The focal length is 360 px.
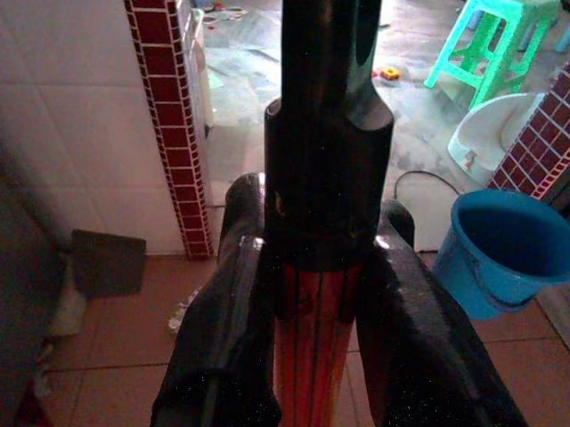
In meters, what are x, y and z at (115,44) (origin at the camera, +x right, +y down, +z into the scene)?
(-0.264, -0.261, 0.559)

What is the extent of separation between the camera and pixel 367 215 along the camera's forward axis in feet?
0.216

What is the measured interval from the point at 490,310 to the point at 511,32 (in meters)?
1.069

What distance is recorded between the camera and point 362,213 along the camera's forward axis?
65 millimetres

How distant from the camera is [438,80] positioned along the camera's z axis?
1625 millimetres

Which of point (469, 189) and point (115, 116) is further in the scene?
point (469, 189)

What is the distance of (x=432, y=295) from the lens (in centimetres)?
6.3

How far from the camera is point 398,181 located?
118.1cm

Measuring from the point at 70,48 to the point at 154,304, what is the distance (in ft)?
1.856

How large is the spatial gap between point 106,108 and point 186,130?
14.2cm

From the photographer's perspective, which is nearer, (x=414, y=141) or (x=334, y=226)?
(x=334, y=226)

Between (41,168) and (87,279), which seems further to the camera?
(87,279)

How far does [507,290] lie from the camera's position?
742 millimetres

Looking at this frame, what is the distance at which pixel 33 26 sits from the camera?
1.761ft

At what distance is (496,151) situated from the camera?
1220 millimetres

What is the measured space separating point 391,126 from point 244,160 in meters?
1.189

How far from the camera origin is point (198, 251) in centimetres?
94.0

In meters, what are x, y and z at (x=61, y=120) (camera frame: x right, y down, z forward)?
(-0.409, -0.168, 0.658)

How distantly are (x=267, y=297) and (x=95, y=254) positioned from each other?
92.7 centimetres

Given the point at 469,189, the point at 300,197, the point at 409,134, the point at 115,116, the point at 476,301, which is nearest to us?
the point at 300,197

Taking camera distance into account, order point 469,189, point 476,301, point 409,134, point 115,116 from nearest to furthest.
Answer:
point 115,116 < point 476,301 < point 469,189 < point 409,134

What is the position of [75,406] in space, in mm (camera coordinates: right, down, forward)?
(-426, 392, 733)

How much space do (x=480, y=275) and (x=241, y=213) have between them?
0.791 m
